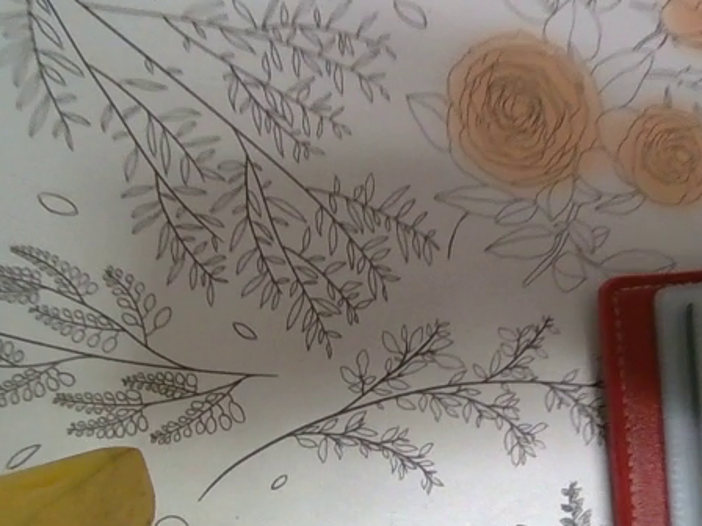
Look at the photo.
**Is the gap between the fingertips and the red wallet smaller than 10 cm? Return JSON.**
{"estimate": true}

